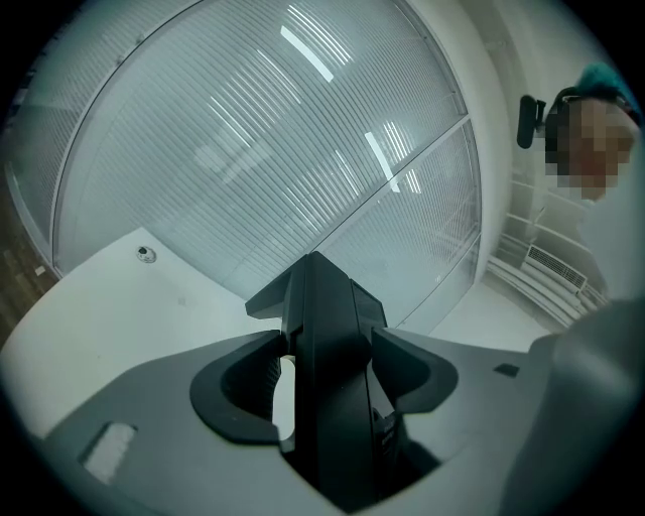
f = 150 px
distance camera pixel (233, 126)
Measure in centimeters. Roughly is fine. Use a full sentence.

Pixel (233, 126) appears at a camera distance of 34 cm.

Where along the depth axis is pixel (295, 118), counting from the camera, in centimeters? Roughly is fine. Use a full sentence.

From where the picture was taken, pixel (295, 118) is about 39 cm away.

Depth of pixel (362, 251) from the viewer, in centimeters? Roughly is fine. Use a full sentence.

The distance from the camera to pixel (362, 251) is 73 cm.

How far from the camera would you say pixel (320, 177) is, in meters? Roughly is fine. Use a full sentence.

Along the camera's viewing axis, pixel (320, 177) is 0.51 m out.

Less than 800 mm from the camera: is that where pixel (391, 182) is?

Yes.

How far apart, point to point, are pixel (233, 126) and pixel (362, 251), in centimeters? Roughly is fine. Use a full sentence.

As the crow flies, pixel (233, 126) to pixel (362, 251) is 71 cm.

